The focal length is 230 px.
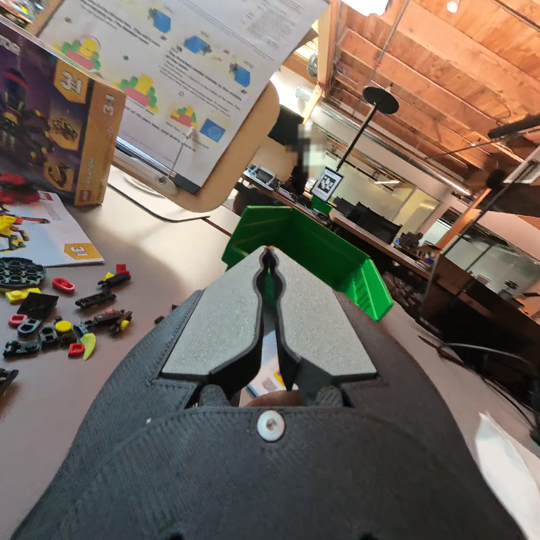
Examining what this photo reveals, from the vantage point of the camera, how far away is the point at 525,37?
2.652 meters

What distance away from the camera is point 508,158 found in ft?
15.489

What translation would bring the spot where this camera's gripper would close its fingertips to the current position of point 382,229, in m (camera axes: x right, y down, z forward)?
(1.244, -0.435, 2.349)

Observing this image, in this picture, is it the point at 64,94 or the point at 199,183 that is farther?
the point at 199,183

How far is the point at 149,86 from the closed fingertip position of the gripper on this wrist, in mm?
342

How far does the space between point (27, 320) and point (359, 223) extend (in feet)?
8.829

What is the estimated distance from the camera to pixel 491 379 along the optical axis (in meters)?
0.474

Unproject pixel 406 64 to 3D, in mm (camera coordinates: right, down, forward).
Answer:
(2469, -3720, 4096)

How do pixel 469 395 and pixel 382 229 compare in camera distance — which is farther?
pixel 382 229

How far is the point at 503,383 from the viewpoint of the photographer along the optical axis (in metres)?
0.492

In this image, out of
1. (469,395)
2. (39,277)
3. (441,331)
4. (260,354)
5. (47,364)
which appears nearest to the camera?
(260,354)

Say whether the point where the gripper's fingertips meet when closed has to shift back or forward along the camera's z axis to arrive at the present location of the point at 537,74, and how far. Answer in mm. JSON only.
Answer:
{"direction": "forward", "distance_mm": 2819}

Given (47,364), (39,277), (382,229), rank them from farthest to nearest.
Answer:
(382,229), (39,277), (47,364)

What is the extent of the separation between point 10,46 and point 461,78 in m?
5.679

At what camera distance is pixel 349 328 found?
79 mm

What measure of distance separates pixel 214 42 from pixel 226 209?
0.323m

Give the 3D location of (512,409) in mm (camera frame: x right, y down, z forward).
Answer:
(425, 245, 397)

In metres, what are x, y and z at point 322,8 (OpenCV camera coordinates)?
(0.094, -0.468, 0.405)

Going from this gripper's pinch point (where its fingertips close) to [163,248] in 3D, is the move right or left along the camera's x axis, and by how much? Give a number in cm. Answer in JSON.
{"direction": "left", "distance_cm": 14.2}

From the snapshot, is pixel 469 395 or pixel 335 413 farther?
pixel 469 395

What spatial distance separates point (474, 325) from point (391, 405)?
0.677 meters

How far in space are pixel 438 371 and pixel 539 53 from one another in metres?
4.688

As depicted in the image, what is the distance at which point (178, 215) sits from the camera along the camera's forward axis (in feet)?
1.331

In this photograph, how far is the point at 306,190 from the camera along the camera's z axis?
2607 mm

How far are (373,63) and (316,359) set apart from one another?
5945 millimetres

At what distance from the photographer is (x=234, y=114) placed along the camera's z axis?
333mm

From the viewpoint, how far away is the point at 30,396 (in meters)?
0.122
